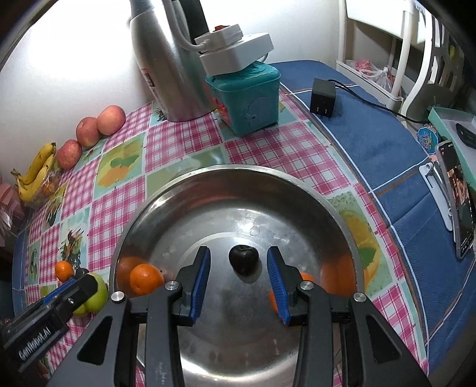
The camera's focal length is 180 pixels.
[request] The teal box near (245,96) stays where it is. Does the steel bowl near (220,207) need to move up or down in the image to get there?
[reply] up
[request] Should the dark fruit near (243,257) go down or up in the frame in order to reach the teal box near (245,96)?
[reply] up
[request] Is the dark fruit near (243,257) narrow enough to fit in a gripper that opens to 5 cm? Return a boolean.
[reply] true
